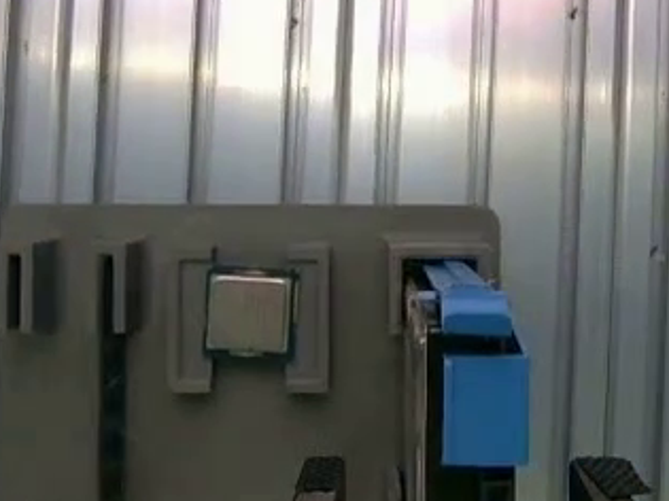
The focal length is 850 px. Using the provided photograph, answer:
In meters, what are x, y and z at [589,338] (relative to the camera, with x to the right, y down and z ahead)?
(0.109, 0.038, 0.359)

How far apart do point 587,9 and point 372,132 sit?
0.108 meters

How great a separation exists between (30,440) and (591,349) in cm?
23.8

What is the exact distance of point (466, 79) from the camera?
1.157 feet

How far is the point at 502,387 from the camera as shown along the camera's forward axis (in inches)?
7.92

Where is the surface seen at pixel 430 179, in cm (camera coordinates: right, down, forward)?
(4.1, -3.0, 35.6)

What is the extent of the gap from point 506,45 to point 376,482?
0.630 ft

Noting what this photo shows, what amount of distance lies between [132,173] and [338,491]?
248mm

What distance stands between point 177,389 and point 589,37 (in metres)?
0.226

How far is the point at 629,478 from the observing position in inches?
5.60

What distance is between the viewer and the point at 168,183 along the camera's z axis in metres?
0.362

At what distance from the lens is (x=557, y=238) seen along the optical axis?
356 mm

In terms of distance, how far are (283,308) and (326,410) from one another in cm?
4.8

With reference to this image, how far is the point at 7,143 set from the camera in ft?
1.212

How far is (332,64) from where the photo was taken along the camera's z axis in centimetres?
35.5

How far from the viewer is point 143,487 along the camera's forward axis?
0.365 meters

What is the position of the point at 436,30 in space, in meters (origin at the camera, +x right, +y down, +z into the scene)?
(0.044, -0.094, 0.352)

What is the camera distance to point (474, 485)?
0.680 feet
